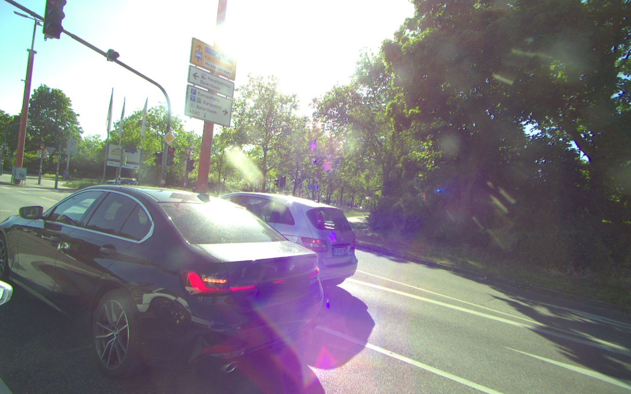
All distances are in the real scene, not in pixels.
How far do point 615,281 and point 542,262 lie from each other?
1882mm

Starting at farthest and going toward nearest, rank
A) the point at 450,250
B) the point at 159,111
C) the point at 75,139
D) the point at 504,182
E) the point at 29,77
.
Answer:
the point at 75,139
the point at 159,111
the point at 29,77
the point at 504,182
the point at 450,250

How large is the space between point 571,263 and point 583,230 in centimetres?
172

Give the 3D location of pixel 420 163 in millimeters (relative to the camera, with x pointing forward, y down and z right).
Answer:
(14371, -1803, 4595)

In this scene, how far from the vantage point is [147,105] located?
116ft

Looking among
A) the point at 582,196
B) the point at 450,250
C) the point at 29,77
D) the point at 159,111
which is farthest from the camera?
the point at 159,111

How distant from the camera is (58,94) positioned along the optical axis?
5493 cm

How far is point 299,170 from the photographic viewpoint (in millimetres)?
49656

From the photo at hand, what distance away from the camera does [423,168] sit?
1607cm

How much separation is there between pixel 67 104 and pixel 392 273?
6653 cm

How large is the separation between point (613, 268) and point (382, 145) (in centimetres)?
2362

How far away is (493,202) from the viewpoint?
49.1ft

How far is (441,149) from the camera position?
492 inches

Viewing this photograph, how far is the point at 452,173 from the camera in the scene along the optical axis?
1277cm

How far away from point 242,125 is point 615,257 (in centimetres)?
3113

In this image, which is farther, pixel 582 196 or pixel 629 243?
pixel 582 196

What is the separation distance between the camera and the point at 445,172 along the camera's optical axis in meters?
12.7

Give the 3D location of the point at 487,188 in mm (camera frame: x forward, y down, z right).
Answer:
(16629, -859, 8762)

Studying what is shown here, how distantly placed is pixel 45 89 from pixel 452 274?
68.6 meters

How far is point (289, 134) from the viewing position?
33.5 meters

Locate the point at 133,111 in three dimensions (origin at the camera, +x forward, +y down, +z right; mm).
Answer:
(38497, -10793, -21765)

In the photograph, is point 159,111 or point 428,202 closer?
point 428,202

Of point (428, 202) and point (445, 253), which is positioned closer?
point (445, 253)
